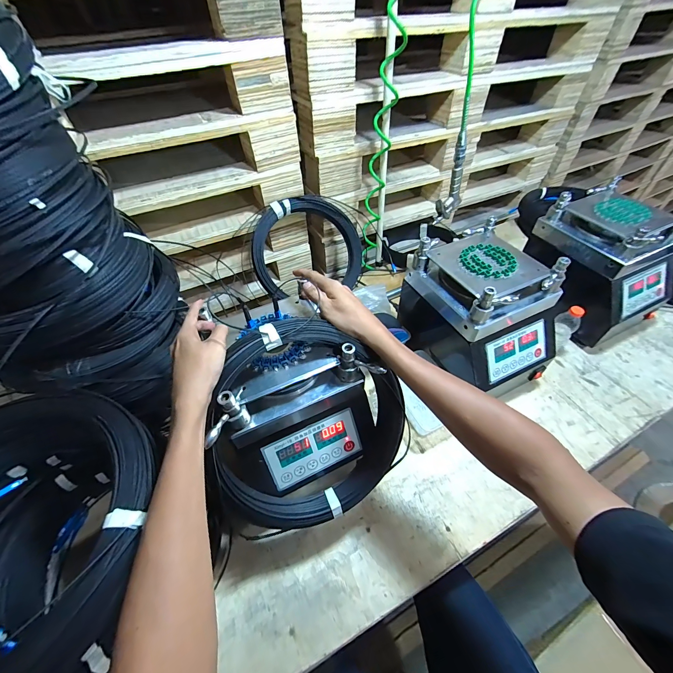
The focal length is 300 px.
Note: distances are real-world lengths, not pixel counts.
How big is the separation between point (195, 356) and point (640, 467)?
182.3 cm

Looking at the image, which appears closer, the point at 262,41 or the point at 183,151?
the point at 262,41

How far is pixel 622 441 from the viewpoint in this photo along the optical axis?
0.616m

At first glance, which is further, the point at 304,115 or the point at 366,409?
the point at 304,115

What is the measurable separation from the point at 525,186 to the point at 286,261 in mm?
986

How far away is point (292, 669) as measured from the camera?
0.427 meters

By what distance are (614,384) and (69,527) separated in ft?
3.763

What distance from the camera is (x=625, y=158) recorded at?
135.9 centimetres

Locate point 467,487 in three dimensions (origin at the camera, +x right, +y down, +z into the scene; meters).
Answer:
(0.248, 0.286, 0.573)

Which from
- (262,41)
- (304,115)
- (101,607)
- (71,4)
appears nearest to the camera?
(101,607)

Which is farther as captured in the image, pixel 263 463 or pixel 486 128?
pixel 486 128

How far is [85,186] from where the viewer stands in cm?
47.4

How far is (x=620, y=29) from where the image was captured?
906 mm

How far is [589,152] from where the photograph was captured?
50.88 inches

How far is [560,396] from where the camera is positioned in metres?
0.688

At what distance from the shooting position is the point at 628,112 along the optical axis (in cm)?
123.9

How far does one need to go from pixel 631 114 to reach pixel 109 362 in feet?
6.618

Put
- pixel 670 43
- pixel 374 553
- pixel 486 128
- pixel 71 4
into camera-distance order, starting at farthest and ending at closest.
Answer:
pixel 71 4 > pixel 670 43 > pixel 486 128 > pixel 374 553

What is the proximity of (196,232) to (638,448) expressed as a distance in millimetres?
1894

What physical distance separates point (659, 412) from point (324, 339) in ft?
2.529

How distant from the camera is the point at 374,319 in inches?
16.77

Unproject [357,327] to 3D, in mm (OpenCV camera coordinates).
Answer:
(29, -12, 420)

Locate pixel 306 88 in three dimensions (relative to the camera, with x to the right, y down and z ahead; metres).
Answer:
(-0.069, -0.571, 0.698)
